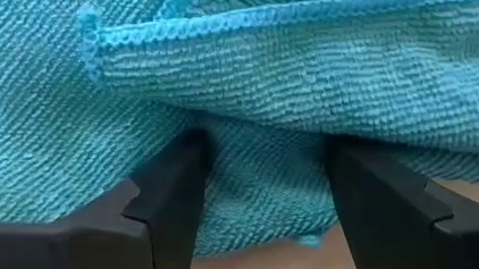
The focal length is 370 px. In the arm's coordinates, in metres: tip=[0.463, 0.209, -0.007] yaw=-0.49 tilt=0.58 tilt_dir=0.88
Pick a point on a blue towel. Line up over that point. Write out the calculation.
Blue towel: at (262, 162)
Where the gripper would land: (271, 151)
Error right in the picture ≈ -0.005 m
Error up in the picture ≈ -0.004 m
Picture right, in the arm's axes = (cos(yaw), sin(yaw)) = (cos(-0.49), sin(-0.49)) = (0.882, -0.471)
Picture up, in the arm's axes = (-sin(yaw), cos(yaw)) = (0.471, 0.882)
Move = error right × picture right + error up × picture up = -0.005 × (0.882, -0.471) + (-0.004) × (0.471, 0.882) = (-0.006, -0.001) m
New position = tip + move = (0.463, 0.209) + (-0.006, -0.001) = (0.457, 0.208) m
Length of the move = √((-0.006)² + (-0.001)²) = 0.006 m
Lined up to begin with (within 0.02 m)? 0.006 < 0.02, so yes
